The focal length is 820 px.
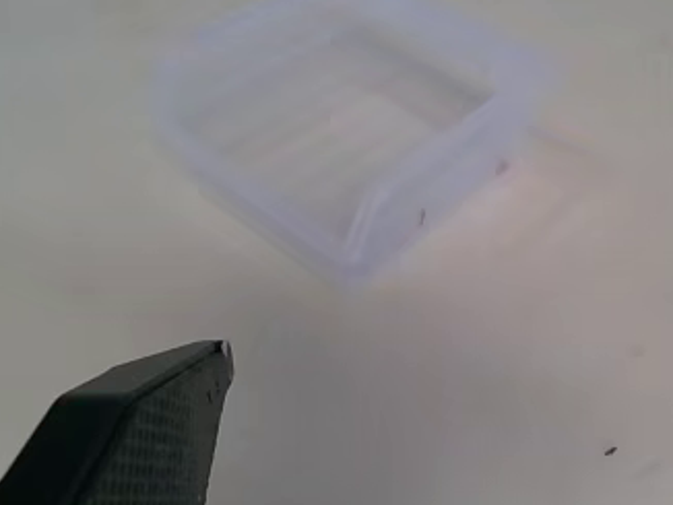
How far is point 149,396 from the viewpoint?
81 millimetres

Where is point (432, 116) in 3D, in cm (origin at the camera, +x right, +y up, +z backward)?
(3.9, 5.5, -33.1)

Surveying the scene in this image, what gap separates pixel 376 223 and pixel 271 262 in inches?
1.44

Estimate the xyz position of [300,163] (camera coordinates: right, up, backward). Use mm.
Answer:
(-12, 33, -309)

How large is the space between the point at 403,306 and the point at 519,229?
0.056m

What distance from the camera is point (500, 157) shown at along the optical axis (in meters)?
0.309

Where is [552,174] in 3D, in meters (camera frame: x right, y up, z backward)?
(0.083, 0.030, -0.308)

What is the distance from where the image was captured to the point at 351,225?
0.939ft

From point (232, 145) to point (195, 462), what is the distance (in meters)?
0.233

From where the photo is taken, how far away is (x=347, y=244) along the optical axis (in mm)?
274

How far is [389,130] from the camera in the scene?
324 millimetres

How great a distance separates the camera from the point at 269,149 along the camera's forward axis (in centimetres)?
31.5

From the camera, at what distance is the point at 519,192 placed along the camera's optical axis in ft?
0.986

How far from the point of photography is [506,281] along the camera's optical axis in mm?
269

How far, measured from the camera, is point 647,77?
353 millimetres
